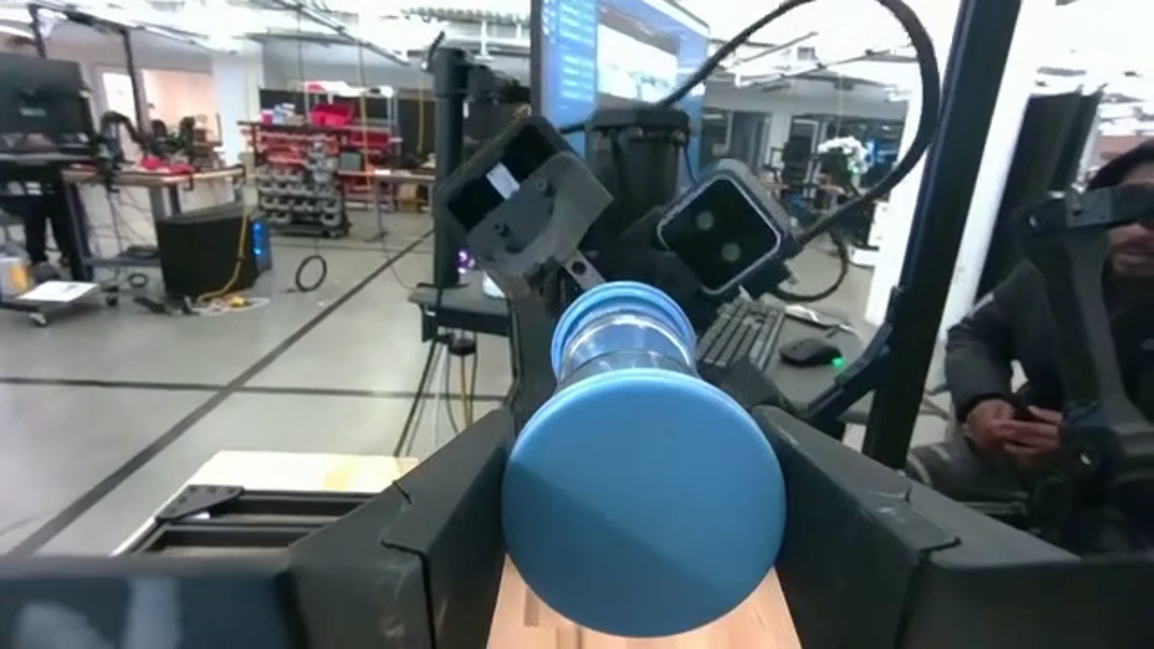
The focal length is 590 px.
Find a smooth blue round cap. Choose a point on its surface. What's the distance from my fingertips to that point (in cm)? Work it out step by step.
Where the fingertips would meet: at (636, 432), depth ≈ 11.0 cm
Smooth blue round cap: at (642, 496), depth ≈ 8.6 cm
Ahead = object depth - fingertip depth = 8.6 - 11.0 = -2.4 cm
Right of the fingertips ≈ -0.1 cm
Down from the fingertips ≈ 0.5 cm
Total distance = √(ahead² + right² + down²) = √((-2.4)² + (-0.1)² + 0.5²) = 2.5 cm
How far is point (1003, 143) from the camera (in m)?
3.51
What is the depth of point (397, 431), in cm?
248.3
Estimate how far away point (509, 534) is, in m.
0.09
